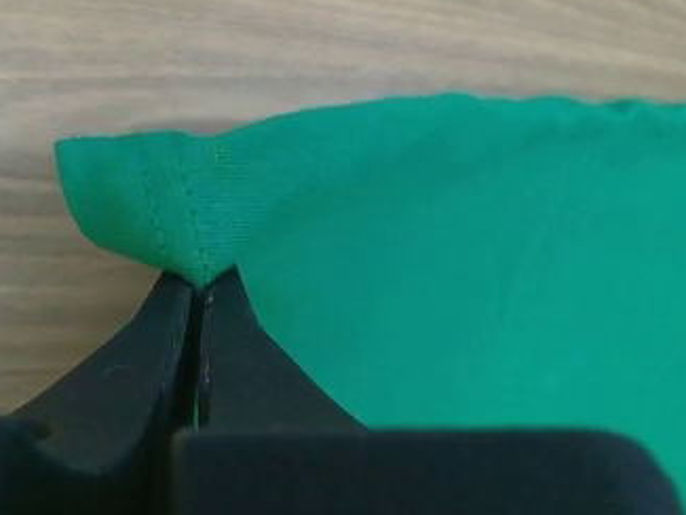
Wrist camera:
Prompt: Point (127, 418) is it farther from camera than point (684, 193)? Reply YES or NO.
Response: NO

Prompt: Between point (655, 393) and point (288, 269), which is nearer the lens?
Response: point (288, 269)

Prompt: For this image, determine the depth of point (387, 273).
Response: 10.4 inches

